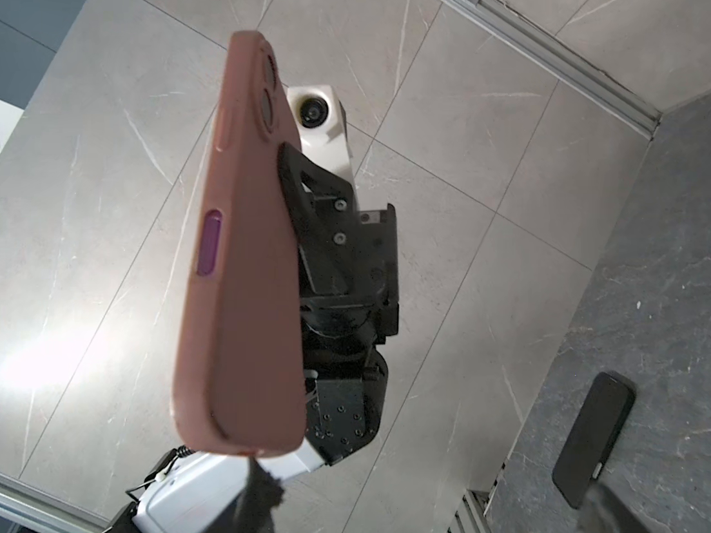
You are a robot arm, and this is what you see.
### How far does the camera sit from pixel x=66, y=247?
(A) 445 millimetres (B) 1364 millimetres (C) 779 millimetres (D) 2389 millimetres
C

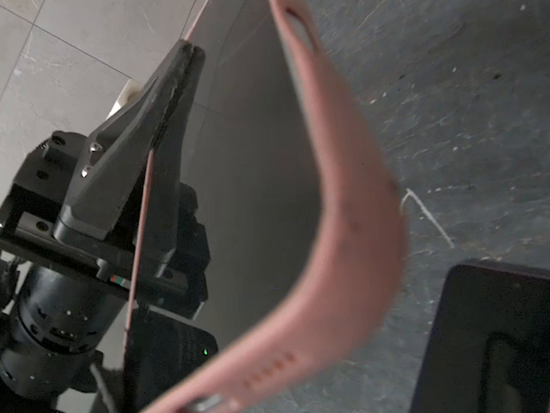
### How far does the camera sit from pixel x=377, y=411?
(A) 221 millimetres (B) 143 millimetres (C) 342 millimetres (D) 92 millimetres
C

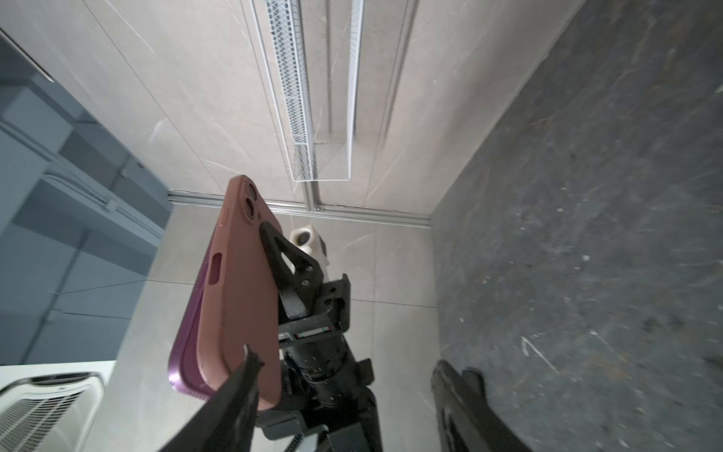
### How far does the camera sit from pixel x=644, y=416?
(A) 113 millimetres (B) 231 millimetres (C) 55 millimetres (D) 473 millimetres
B

